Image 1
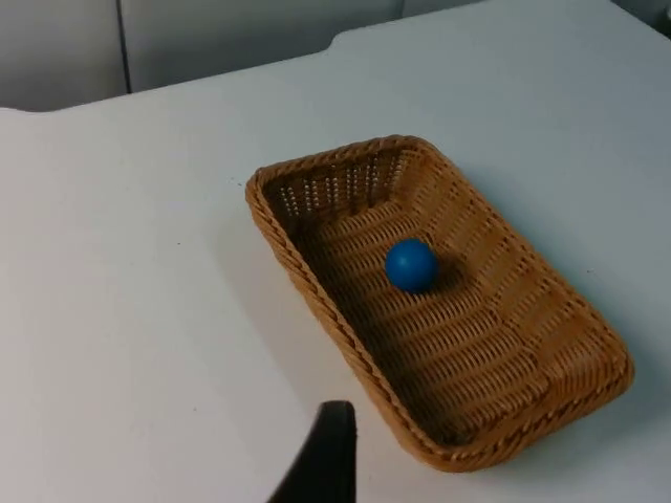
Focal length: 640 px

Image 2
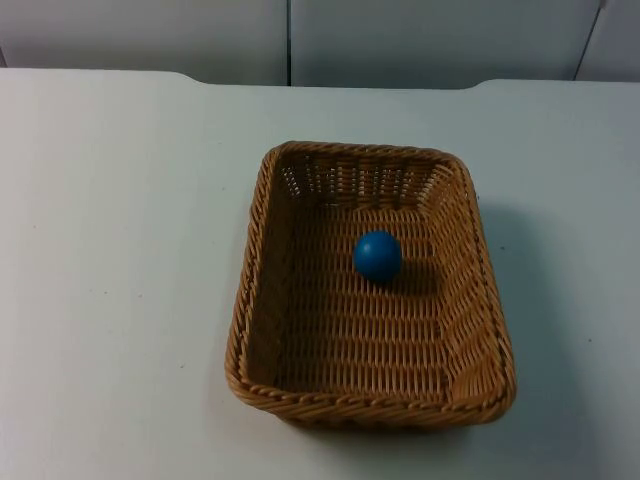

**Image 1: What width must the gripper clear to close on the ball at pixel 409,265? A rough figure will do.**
Something like 5 centimetres.

